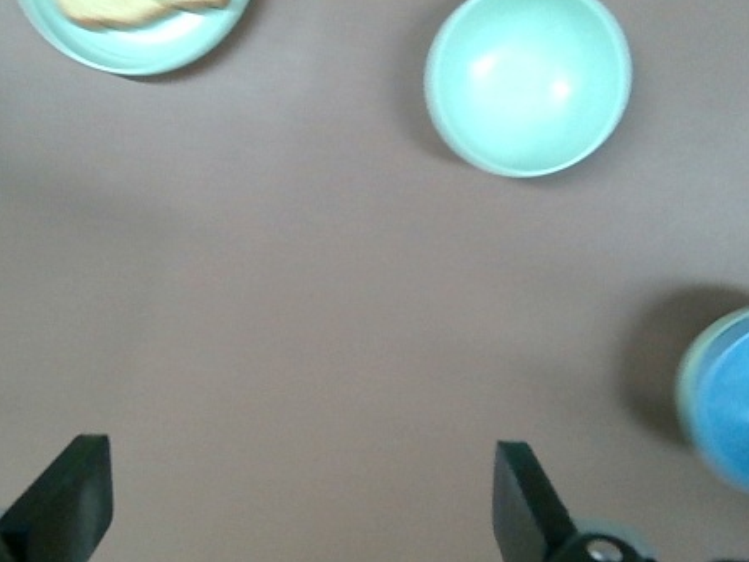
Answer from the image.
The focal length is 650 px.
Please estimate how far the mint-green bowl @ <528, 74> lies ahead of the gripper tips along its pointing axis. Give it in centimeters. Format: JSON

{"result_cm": 35}

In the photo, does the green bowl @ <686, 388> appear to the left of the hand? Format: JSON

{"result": false}

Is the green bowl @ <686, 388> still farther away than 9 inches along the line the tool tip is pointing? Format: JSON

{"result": true}

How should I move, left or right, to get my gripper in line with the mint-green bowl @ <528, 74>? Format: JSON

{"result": "right"}

